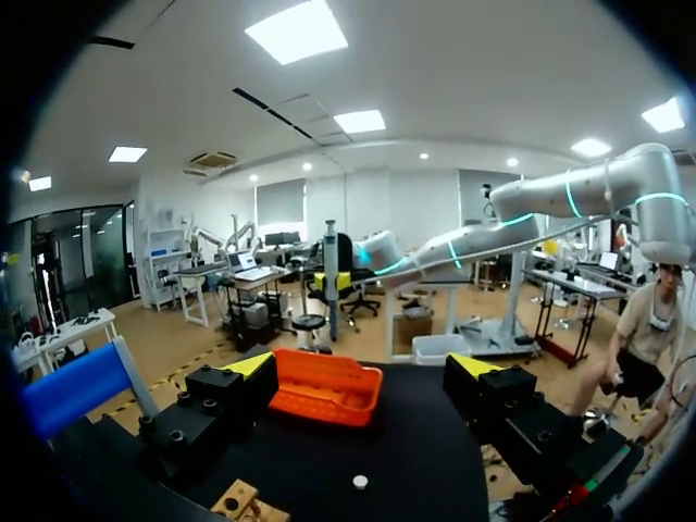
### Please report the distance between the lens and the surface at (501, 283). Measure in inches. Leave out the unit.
160.8

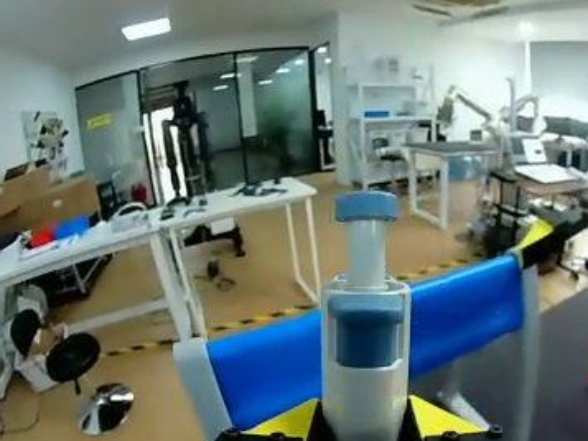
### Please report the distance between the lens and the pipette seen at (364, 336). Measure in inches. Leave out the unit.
3.7

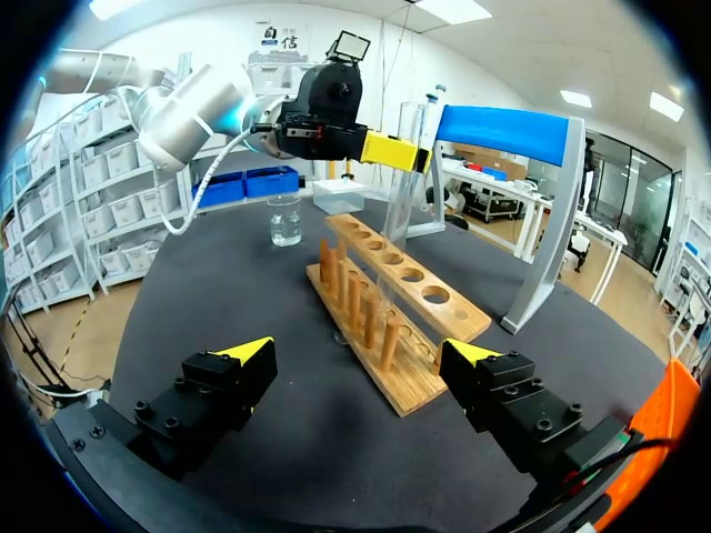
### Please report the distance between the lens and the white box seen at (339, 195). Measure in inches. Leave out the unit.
22.3

